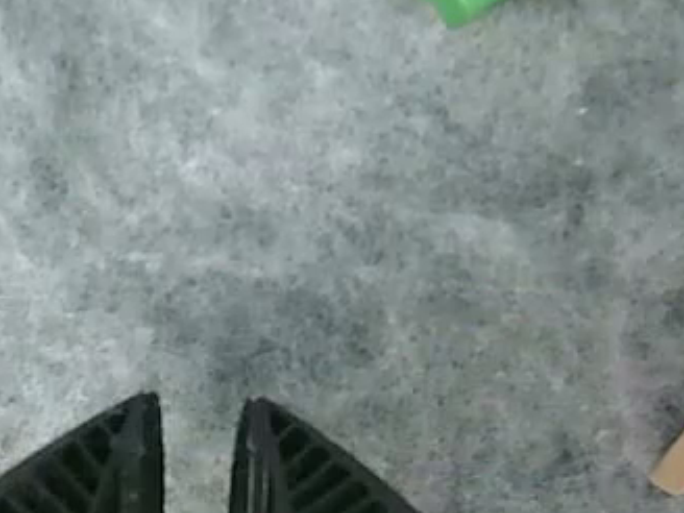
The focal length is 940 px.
* **point (x=28, y=343) depth value:** 0.134m
* **3D distance between point (x=103, y=372) and point (x=664, y=172):** 0.090m
* **measured distance point (x=363, y=234) to point (x=682, y=128):** 0.051m
* **distance from camera to point (x=682, y=128):** 0.149m
* **point (x=539, y=288) camera range:** 0.148m
* **point (x=664, y=172) depth from viewpoint:** 0.149m
* **point (x=103, y=372) depth (from camera):** 0.137m
